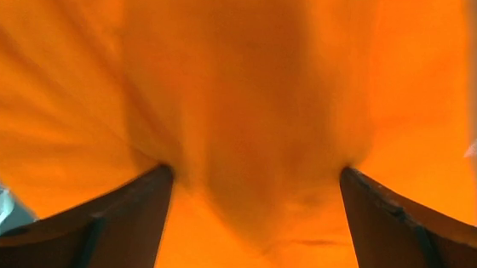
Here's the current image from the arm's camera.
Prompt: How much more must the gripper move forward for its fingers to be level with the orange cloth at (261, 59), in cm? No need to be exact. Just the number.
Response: 3

